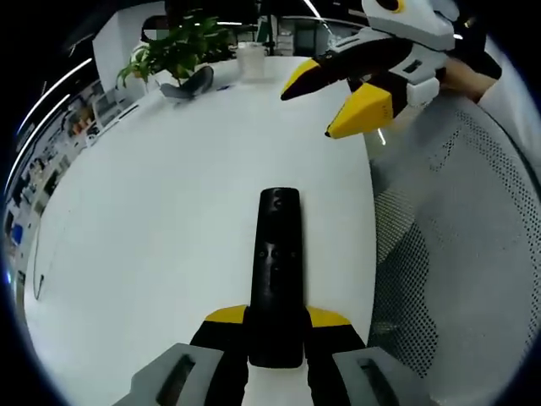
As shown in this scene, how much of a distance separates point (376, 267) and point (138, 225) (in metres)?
0.27

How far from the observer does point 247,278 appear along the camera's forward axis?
14.1cm

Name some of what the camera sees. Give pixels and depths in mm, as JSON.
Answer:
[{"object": "black remote control", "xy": [276, 262], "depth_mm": 121}, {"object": "white table", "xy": [152, 220], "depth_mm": 173}]

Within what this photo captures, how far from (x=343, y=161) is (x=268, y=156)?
0.10m

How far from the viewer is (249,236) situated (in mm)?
163

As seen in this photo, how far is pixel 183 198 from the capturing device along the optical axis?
0.19 m

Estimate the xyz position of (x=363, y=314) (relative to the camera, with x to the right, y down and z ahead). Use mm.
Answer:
(69, 78, 121)

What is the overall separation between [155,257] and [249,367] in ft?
0.45

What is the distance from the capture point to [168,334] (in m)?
0.11

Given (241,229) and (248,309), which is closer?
(248,309)

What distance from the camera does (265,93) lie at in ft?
1.19

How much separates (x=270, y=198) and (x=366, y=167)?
0.14 meters

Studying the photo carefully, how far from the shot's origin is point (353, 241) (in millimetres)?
157

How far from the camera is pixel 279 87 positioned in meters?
0.39

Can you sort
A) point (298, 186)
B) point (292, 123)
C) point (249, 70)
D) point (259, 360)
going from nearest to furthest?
point (259, 360) < point (298, 186) < point (292, 123) < point (249, 70)

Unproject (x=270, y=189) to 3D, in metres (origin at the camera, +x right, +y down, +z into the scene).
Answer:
(-0.008, -0.026, 0.153)

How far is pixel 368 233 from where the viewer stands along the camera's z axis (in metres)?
0.16

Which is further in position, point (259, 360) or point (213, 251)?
point (213, 251)
